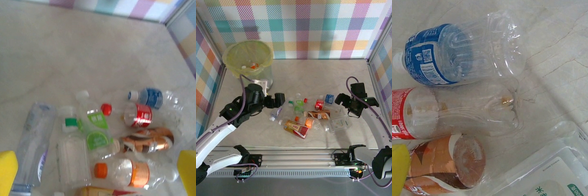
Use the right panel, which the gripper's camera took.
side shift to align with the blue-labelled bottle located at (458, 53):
Left by 3.9 cm
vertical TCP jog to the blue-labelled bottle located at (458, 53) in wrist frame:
Up by 2.1 cm
